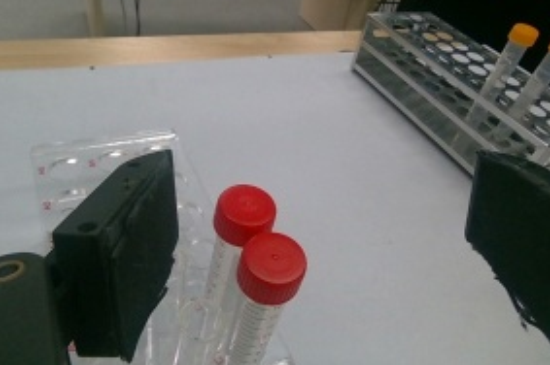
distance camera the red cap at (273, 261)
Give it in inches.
around 5.1 in
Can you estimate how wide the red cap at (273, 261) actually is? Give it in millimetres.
around 21 mm
